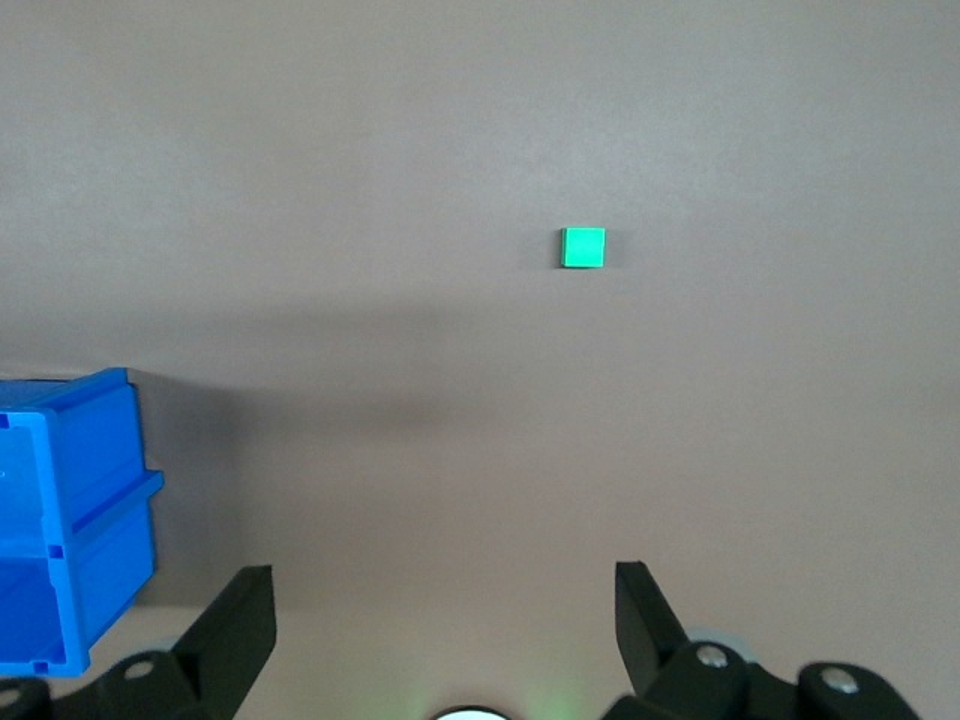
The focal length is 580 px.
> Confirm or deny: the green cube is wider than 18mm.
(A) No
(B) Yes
(B)
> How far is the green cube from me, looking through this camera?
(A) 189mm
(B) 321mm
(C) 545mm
(C)
